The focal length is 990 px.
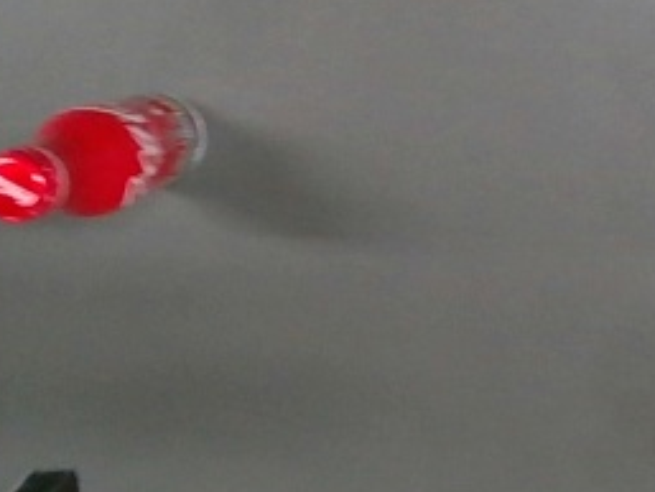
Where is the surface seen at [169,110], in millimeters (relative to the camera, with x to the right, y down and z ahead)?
(-83, -72, 527)

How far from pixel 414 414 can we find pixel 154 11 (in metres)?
0.276

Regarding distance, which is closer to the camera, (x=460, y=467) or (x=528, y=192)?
(x=528, y=192)

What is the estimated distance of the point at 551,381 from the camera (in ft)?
1.877

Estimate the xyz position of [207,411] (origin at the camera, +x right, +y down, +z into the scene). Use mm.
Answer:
(-69, 97, 602)

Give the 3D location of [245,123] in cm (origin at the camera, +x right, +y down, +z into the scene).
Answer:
(-4.5, -7.0, 56.2)

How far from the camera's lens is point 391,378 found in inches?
23.01

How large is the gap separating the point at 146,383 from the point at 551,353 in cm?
23.9

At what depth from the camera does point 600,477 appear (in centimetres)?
58.1

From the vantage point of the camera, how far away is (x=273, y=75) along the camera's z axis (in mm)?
554

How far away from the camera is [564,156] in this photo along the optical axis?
0.544 metres

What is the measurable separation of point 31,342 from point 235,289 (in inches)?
4.96

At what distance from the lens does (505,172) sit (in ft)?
1.805

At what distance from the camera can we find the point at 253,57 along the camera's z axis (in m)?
0.553

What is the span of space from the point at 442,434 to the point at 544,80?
0.216m

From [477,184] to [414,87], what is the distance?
66 mm

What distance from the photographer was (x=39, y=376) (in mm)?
608

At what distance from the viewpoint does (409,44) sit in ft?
1.778

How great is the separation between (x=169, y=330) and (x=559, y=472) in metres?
0.244
